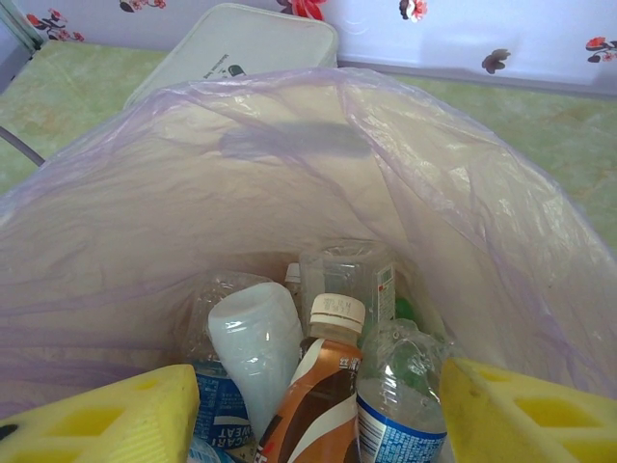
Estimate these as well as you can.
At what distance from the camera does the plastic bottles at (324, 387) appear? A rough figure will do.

around 200 mm

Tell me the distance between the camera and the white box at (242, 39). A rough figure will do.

around 525 mm

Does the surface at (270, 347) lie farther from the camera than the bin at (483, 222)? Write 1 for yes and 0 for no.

1

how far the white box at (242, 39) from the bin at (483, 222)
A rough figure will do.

around 477 mm

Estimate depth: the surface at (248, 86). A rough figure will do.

around 177 mm

